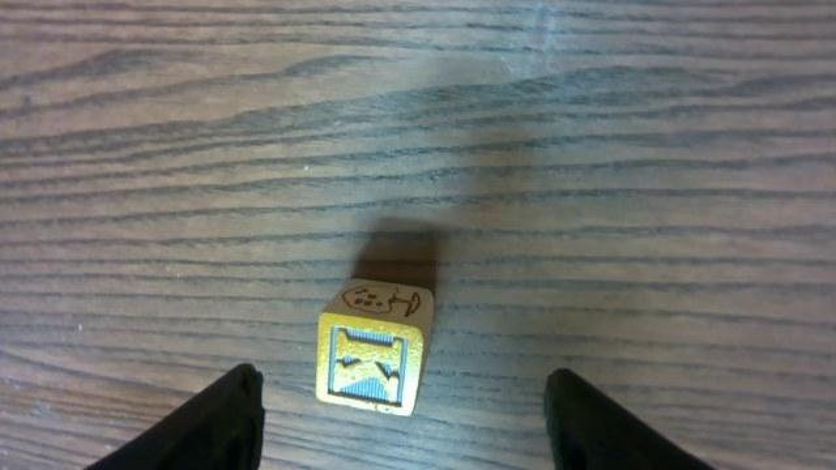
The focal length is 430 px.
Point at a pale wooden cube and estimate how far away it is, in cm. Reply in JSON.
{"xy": [375, 319], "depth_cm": 11.9}
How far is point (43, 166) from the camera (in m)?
0.16
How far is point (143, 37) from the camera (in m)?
0.14
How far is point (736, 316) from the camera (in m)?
0.13
